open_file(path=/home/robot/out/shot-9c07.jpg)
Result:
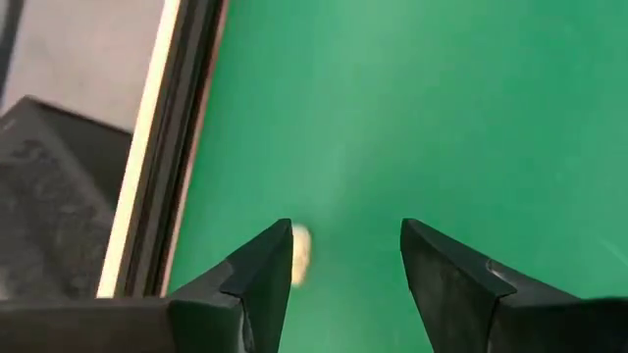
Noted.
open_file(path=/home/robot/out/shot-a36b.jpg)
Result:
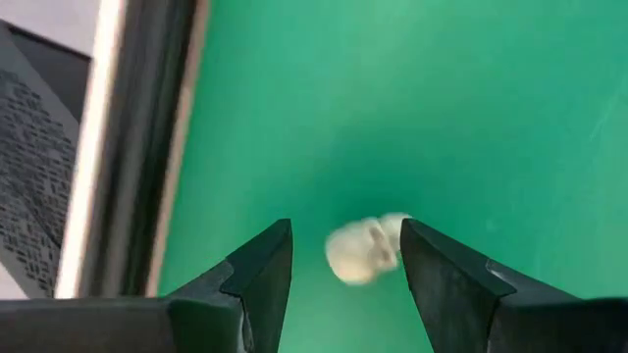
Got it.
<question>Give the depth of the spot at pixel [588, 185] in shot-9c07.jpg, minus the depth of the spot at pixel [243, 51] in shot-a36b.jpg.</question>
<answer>4.9cm</answer>
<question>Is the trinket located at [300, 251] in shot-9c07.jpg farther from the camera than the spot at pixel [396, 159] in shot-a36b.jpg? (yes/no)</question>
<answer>yes</answer>
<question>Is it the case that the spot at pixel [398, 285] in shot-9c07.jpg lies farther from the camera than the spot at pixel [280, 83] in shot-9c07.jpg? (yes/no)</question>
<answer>no</answer>
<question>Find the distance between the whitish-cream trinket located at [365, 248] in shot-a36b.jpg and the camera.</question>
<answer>about 11.2cm</answer>
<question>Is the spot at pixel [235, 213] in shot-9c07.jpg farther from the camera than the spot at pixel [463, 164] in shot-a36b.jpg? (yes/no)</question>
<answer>yes</answer>
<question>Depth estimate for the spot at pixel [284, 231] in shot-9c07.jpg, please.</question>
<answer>about 9.5cm</answer>
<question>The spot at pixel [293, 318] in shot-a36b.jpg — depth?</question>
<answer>about 12.5cm</answer>
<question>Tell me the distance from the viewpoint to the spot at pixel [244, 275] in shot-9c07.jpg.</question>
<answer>about 6.7cm</answer>
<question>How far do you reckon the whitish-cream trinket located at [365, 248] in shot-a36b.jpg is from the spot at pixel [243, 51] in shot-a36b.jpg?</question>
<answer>about 8.9cm</answer>
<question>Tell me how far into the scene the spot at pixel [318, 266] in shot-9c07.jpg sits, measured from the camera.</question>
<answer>about 19.4cm</answer>
